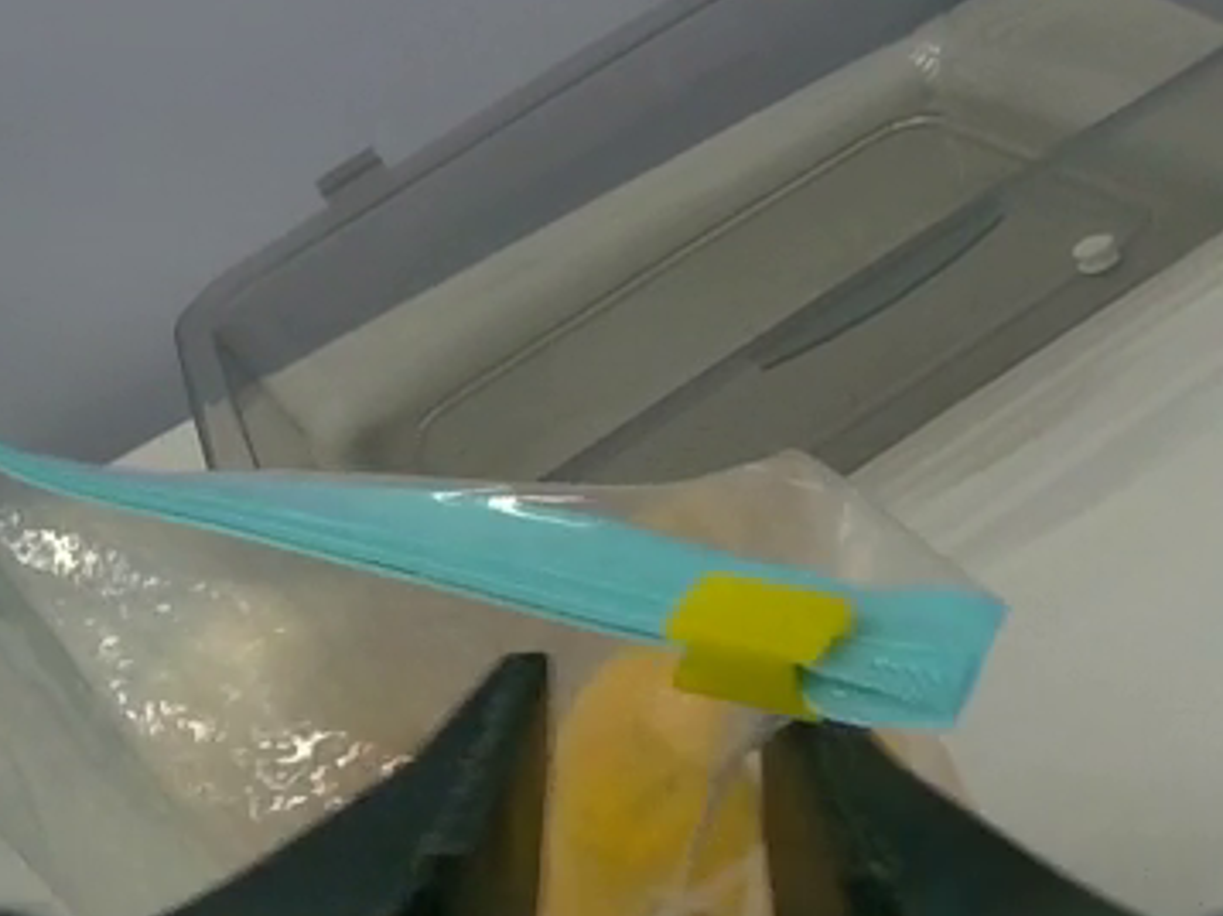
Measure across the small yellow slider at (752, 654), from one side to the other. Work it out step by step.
Physical span ≈ 1.3 cm
Edges: (743, 703), (767, 583)
Span in the image = sqrt((767 - 743)^2 + (703 - 583)^2) = 122 px
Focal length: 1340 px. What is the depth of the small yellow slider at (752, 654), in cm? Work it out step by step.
Distance = focal length * physical span / span in the image = 1340 * 1.3 / 122 = 14.3 cm
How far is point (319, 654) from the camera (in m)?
0.217
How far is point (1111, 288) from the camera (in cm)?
48.4
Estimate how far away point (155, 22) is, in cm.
67.8
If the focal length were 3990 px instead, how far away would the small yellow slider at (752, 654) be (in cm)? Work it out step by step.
Distance = focal length * physical span / span in the image = 3990 * 1.3 / 122 = 42.5 cm
